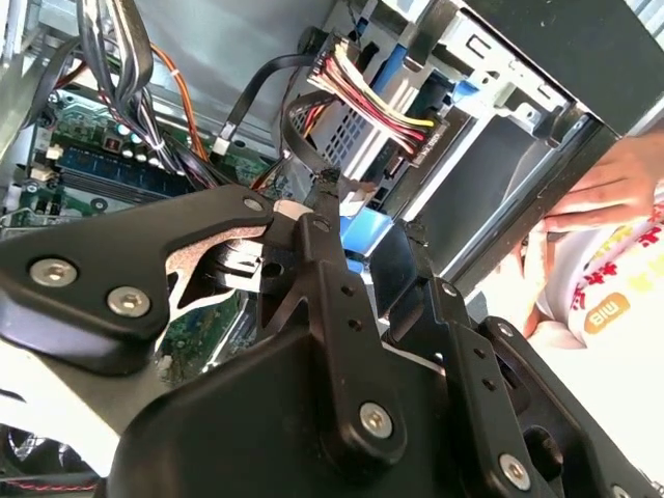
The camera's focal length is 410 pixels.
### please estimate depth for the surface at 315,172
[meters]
0.169 m.

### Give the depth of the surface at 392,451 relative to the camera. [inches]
I'd estimate 2.4 in.

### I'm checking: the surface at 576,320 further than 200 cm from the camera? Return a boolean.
False

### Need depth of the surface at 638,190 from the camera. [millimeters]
I'd estimate 411 mm.

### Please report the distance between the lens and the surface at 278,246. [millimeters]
Looks like 108 mm.

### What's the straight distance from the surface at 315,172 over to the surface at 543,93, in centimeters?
roughly 10.9 cm

